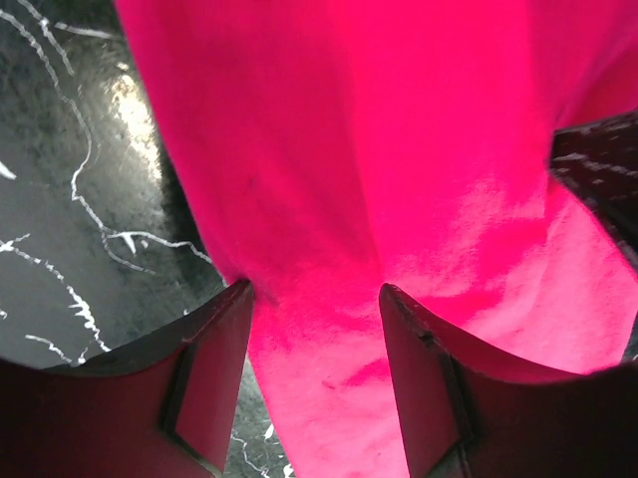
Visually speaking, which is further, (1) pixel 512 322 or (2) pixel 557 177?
(1) pixel 512 322

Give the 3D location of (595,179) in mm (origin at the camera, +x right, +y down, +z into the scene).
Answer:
(83, -19, 116)

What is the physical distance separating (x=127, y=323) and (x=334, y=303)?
82mm

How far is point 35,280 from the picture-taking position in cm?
13.5

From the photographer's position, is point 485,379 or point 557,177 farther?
point 557,177

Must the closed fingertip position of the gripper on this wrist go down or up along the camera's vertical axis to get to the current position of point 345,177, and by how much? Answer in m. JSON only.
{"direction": "up", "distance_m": 0.041}

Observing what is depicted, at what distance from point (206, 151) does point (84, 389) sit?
8.5 cm

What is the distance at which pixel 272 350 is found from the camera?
165 millimetres

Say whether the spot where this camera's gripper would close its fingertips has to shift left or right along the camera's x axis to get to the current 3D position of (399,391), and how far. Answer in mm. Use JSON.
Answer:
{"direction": "right", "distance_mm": 26}

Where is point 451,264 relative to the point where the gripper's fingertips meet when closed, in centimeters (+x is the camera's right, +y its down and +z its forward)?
(5.4, -1.1, 0.5)

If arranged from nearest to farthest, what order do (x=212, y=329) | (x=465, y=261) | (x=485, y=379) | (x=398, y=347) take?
(x=485, y=379) → (x=212, y=329) → (x=398, y=347) → (x=465, y=261)

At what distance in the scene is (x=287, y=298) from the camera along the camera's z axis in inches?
5.87

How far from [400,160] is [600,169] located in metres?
0.059

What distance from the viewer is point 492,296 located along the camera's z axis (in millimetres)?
167

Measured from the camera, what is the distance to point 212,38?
10.1 cm

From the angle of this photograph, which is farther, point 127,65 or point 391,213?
point 391,213

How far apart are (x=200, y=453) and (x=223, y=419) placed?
0.021 metres

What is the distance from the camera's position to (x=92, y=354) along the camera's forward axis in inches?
6.18

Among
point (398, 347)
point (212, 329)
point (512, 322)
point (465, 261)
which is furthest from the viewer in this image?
point (512, 322)

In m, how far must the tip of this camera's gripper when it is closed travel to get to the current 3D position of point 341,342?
0.033

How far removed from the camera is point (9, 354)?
5.88 inches

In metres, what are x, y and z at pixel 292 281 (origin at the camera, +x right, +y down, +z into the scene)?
(-0.010, 0.014, 0.145)

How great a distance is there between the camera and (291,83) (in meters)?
0.110

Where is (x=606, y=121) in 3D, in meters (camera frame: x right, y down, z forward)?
(0.083, -0.035, 0.111)

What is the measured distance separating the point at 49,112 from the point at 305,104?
2.84 inches

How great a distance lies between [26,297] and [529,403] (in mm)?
159

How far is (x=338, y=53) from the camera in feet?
0.353
